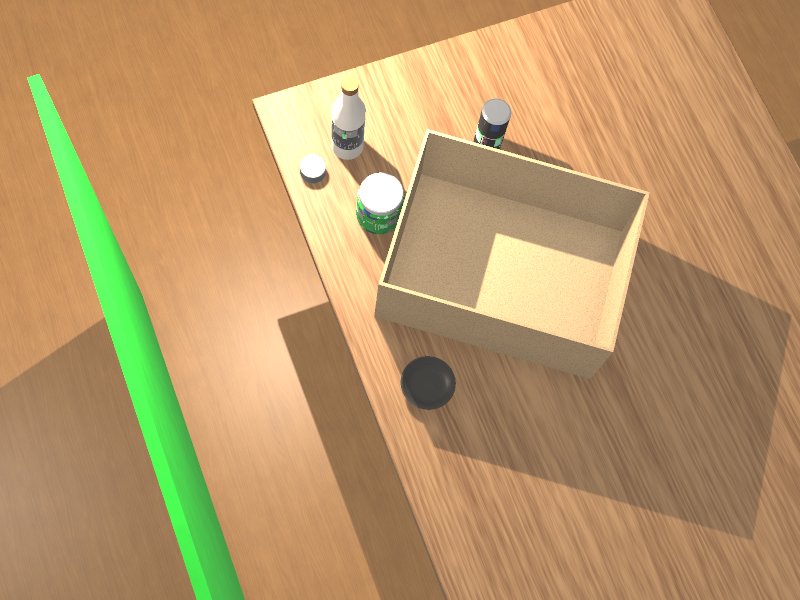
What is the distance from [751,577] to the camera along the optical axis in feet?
6.219

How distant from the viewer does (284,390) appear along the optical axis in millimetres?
2787

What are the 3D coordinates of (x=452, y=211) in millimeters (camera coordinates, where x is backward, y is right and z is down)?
(-2078, 97, -164)

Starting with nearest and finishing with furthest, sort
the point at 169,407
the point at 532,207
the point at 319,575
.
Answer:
the point at 532,207 → the point at 169,407 → the point at 319,575

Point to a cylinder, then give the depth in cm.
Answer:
(313, 168), 206.4 cm

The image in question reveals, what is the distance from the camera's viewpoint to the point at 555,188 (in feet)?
6.568

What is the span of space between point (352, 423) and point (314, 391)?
125 mm

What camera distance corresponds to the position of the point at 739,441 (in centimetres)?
197.2

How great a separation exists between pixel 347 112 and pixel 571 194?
1.395 ft

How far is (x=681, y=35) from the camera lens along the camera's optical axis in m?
2.238

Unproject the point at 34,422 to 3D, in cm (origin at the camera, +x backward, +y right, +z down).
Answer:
(-272.2, -88.8, 29.8)

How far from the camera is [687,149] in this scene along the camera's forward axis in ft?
7.069

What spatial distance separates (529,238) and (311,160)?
42.8 cm

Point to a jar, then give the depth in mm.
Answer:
(379, 203), 1970 mm

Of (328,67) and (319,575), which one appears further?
(328,67)

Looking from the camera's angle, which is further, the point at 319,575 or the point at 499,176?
the point at 319,575

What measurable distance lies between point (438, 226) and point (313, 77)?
1.161 meters

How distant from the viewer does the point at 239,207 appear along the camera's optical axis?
2.940 meters

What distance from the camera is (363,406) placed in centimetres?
278.6
